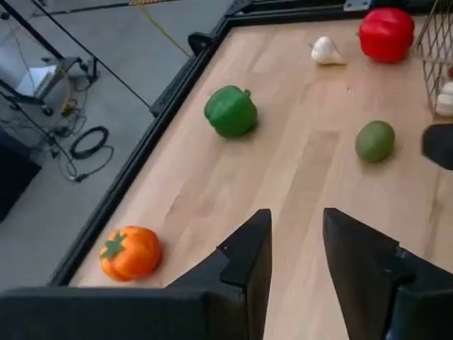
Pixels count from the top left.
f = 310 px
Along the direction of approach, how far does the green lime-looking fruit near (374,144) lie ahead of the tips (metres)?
0.300 m
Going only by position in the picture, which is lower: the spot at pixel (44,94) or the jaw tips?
the jaw tips
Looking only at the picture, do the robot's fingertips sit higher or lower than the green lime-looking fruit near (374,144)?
lower
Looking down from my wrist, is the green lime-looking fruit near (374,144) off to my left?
no
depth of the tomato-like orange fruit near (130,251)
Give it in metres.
0.415 m
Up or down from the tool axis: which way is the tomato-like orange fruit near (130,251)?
down
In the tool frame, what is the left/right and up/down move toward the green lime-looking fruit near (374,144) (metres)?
0.132 m to the right, then 0.049 m down
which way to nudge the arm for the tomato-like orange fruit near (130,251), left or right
left
